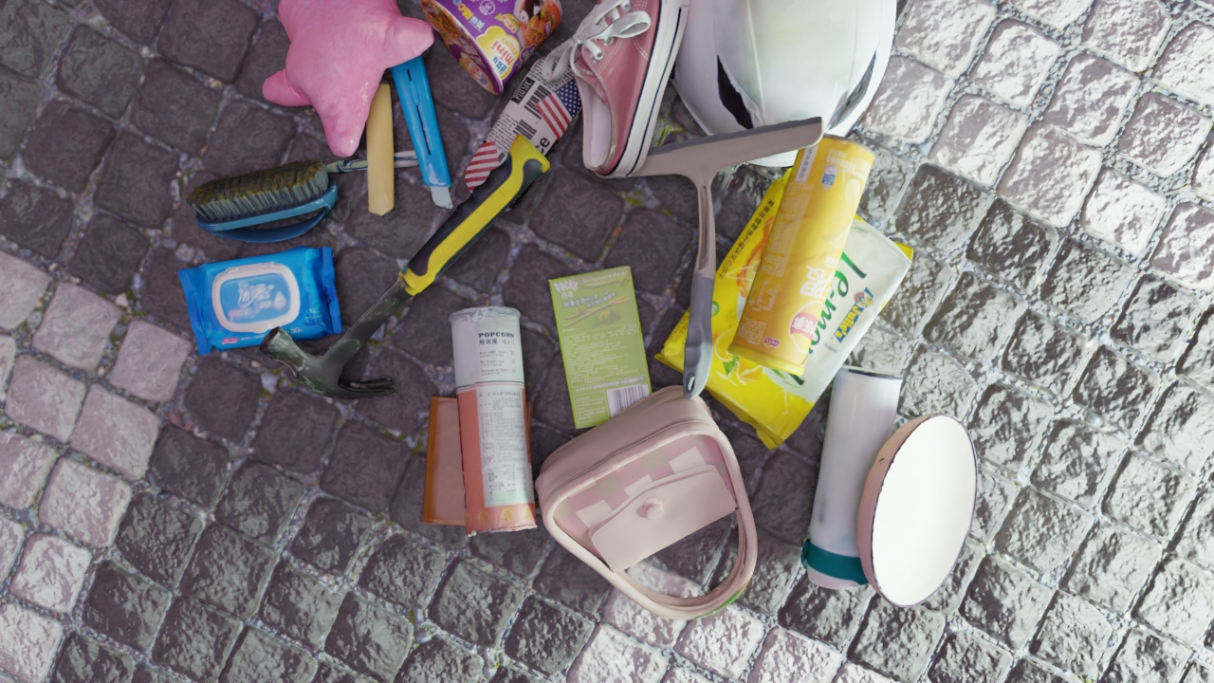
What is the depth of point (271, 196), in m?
0.837
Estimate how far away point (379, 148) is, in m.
0.862
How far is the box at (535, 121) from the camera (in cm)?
87.2
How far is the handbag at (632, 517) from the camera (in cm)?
87.3
